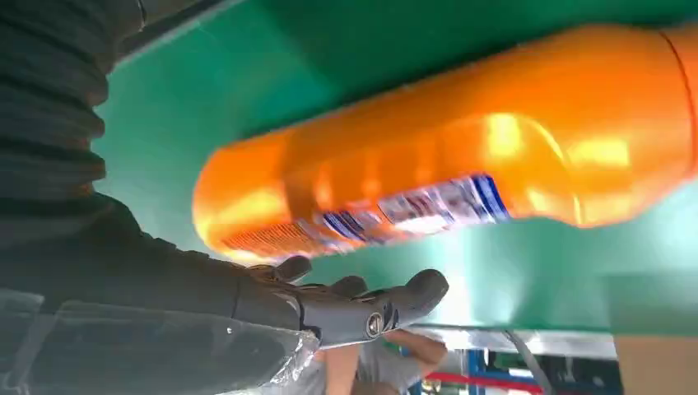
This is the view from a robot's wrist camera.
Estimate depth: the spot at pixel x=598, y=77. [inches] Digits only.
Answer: 4.6
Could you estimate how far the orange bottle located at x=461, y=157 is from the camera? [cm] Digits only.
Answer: 14.0
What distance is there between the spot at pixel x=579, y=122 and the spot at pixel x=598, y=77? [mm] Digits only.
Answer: 16
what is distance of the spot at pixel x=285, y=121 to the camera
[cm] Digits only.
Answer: 21.0
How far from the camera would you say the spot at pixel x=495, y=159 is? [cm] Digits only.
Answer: 13.5
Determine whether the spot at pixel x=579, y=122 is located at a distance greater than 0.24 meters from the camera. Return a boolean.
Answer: false
